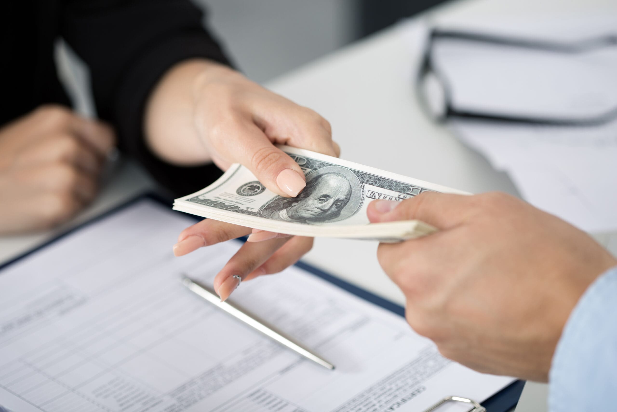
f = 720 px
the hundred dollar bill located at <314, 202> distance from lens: 37cm
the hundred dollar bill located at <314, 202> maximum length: 15cm
